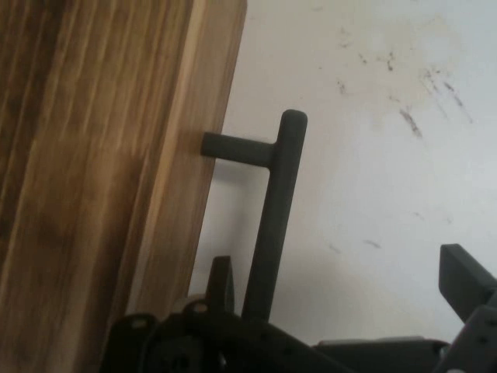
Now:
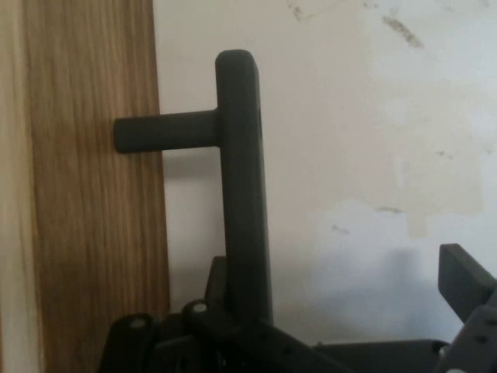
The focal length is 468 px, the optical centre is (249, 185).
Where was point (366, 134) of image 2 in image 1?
[369, 187]
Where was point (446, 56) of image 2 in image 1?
[436, 148]
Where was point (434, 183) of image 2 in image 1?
[407, 233]
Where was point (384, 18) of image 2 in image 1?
[401, 110]
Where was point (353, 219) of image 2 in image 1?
[346, 244]
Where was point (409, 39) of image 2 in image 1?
[414, 129]
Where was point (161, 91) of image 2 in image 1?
[229, 117]
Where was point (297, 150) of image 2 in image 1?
[318, 185]
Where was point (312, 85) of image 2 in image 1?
[340, 143]
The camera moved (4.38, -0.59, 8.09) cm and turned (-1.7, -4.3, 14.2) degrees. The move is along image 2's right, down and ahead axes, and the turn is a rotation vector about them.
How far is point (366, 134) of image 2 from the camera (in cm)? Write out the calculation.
Match in image 1: (369, 187)
Lens distortion: small
Corrected for the turn = (369, 187) rotated by (1.7, 4.3, -14.2) degrees = (402, 139)
Shift in x = 402 - 366 = 36 px
Pixels from centre = 402 - 249 = 153 px
Depth = (focal length * move right - pixels from centre * move ahead) / shift = (468 * 4.38 - 153 * 8.09) / 36 = (2049.84 - 1237.77) / 36 = 812.07 / 36 = 22.6 cm
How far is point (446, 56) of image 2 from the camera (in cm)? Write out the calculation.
Match in image 1: (436, 148)
Lens distortion: small
Corrected for the turn = (436, 148) rotated by (1.7, 4.3, -14.2) degrees = (461, 82)
Shift in y = 82 - 56 = 26 px
Pixels from centre = 82 - 185 = -103 px
Depth = (focal length * move down - pixels from centre * move ahead) / shift = (468 * (-0.59) - (-103) * 8.09) / 26 = (-276.12 - (-833.27)) / 26 = 557.15 / 26 = 21.4 cm
